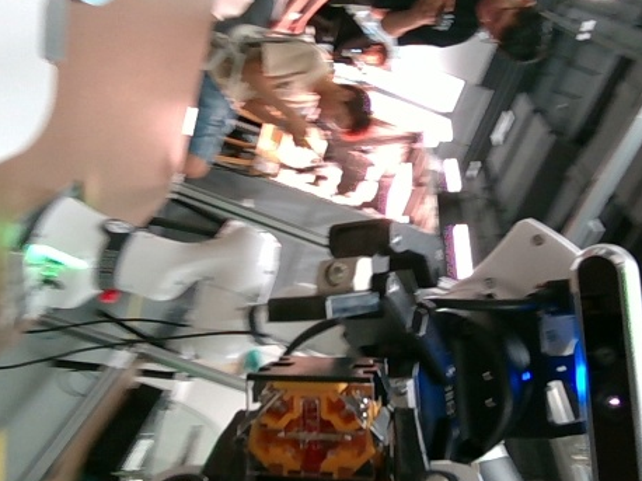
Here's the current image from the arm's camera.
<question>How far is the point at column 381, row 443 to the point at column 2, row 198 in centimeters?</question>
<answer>Approx. 86.7 cm</answer>
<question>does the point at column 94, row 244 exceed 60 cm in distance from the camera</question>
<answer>Yes</answer>
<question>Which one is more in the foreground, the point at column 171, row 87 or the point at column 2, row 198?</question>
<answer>The point at column 2, row 198</answer>
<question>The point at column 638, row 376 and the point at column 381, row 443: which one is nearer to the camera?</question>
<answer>The point at column 381, row 443</answer>
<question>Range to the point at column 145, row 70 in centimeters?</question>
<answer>Approx. 118.3 cm</answer>
